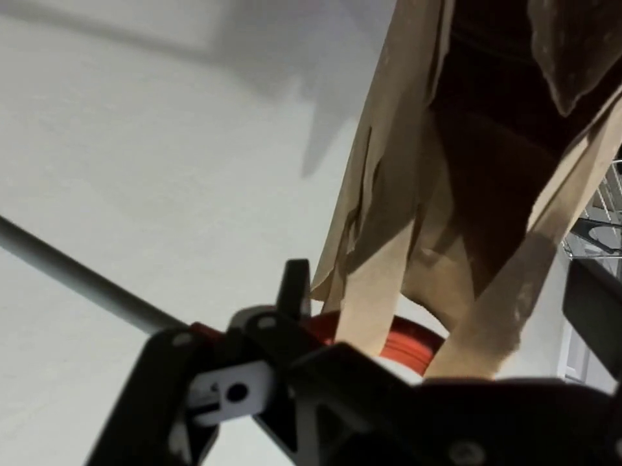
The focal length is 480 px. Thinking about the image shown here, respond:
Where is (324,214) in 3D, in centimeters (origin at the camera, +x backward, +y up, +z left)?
(-58.3, 2.3, -1.8)

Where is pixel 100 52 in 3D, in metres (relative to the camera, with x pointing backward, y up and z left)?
(-0.423, 0.154, 0.178)

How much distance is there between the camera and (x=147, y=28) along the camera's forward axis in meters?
0.452

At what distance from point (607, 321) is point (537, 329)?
3.158 feet

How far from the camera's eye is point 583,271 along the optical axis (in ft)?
0.468

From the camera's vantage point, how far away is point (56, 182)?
1.296 feet

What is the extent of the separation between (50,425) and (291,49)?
44.6 centimetres

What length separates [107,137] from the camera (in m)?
0.423

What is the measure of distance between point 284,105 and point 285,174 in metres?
0.081

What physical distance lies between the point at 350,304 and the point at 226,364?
4.6cm

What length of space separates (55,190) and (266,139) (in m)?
0.217

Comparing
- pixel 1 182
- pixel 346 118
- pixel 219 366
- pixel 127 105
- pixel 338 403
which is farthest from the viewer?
pixel 346 118

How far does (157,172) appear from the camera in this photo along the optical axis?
1.472 feet

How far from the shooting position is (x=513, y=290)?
0.145 meters

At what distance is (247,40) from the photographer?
527 mm

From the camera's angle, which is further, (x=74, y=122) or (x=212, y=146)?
(x=212, y=146)

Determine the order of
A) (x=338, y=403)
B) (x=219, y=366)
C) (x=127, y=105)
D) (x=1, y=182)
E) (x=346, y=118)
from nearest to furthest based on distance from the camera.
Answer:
1. (x=338, y=403)
2. (x=219, y=366)
3. (x=1, y=182)
4. (x=127, y=105)
5. (x=346, y=118)

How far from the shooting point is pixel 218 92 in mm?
498

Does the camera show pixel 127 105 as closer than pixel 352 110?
Yes

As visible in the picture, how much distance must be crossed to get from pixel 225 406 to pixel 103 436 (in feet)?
0.119

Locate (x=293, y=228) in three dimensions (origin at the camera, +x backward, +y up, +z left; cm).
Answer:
(-54.9, 0.5, 2.0)

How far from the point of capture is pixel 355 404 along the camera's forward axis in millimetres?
82

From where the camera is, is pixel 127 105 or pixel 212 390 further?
pixel 127 105
